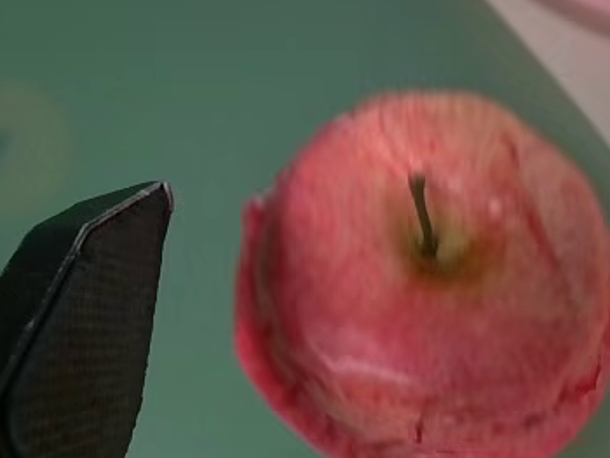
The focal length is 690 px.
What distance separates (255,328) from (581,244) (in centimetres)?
5.9

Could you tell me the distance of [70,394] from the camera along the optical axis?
0.069 m

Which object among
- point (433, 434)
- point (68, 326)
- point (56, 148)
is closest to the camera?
point (68, 326)

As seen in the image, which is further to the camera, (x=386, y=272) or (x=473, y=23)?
(x=473, y=23)

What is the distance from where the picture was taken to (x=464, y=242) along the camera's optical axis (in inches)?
4.61

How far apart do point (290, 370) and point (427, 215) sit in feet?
0.115

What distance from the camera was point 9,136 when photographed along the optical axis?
212 millimetres

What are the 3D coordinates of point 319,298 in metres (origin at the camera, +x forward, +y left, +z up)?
(0.116, -0.003, -0.011)

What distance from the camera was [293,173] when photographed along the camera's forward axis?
0.418 ft

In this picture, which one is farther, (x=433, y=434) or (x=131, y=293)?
(x=433, y=434)

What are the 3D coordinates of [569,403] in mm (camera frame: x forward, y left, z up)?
(120, -46, -30)

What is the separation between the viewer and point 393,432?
11.4 cm

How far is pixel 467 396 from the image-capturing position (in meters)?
0.111

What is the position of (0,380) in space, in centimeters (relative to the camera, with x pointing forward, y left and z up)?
(6.0, 2.5, -1.3)

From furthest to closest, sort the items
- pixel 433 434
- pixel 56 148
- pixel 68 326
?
pixel 56 148 → pixel 433 434 → pixel 68 326

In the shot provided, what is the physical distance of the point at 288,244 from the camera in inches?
4.72

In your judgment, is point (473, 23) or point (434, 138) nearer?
point (434, 138)

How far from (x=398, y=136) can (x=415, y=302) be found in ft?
0.103

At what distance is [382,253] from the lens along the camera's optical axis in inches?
4.62

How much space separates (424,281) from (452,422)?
2.3 cm

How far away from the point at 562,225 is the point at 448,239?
2.1cm

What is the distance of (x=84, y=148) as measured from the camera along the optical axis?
0.208 m

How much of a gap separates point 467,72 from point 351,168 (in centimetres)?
10.5
